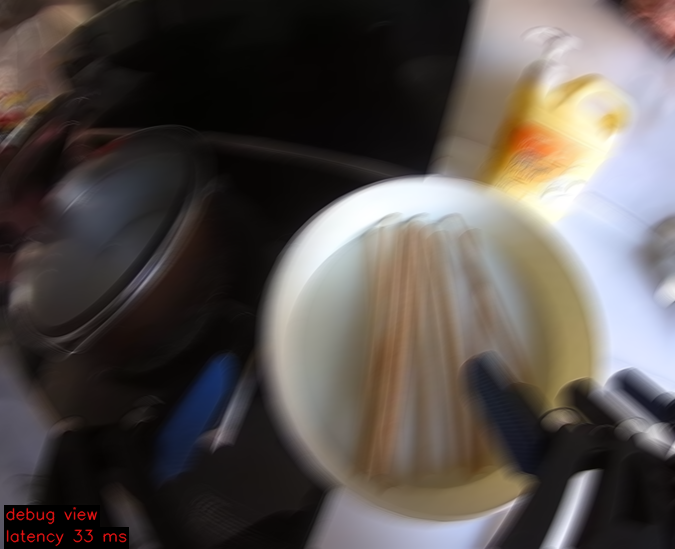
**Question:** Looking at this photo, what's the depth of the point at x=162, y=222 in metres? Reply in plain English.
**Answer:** Its depth is about 0.25 meters.

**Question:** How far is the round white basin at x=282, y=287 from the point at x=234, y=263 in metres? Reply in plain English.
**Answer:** About 0.06 meters, straight-line.

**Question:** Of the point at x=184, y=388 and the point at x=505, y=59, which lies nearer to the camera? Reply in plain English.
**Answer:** I'd say the point at x=184, y=388.

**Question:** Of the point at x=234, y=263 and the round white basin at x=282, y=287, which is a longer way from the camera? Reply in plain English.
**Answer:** The point at x=234, y=263 lies farther out.

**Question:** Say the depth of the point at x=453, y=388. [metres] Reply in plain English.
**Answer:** Its depth is about 0.22 meters.

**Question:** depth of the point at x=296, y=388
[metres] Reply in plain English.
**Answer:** It's 0.22 meters away.

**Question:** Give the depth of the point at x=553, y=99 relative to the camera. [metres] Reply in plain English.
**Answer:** Depth: 0.20 meters.

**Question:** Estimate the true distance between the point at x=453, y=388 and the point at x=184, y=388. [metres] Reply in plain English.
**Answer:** I get 0.21 meters.

